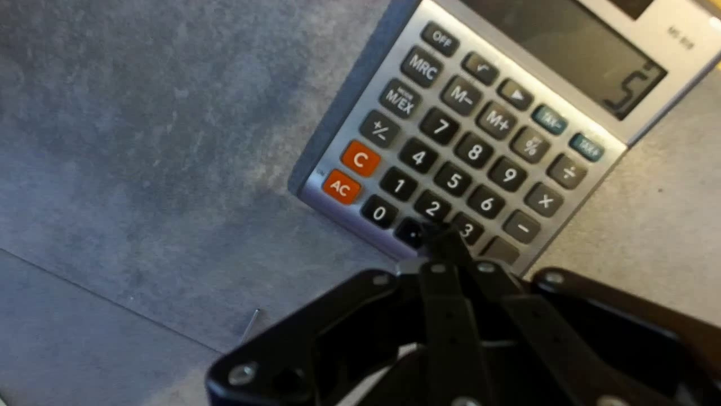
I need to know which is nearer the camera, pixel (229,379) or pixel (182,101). pixel (229,379)
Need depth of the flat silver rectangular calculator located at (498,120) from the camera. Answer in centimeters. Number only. 16.4
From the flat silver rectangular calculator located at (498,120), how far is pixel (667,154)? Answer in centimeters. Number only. 8.4
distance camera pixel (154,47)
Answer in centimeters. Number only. 17.1
